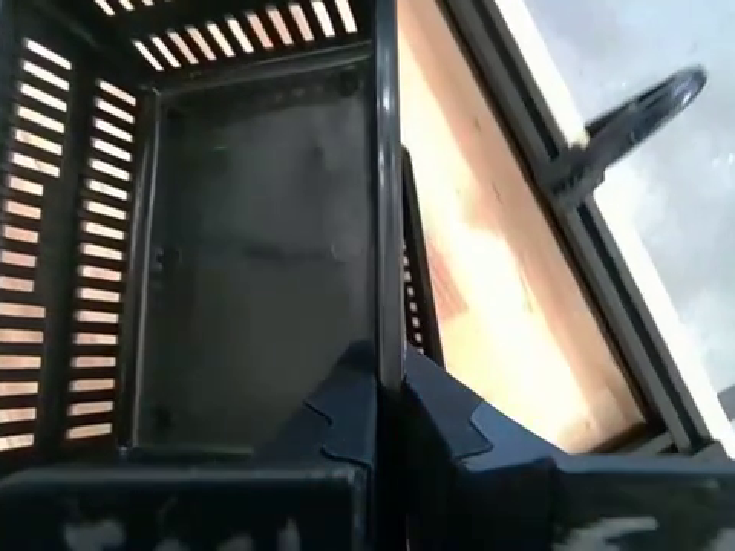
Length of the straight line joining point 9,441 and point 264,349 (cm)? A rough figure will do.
Straight line: 8 cm.
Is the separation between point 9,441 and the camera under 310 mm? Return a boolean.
True
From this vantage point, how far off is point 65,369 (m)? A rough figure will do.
Approximately 0.15 m.
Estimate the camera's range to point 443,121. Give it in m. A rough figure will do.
About 0.28 m from the camera.
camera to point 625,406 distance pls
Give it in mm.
292 mm.
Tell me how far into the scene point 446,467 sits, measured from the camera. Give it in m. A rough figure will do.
The camera is 0.06 m from point 446,467.
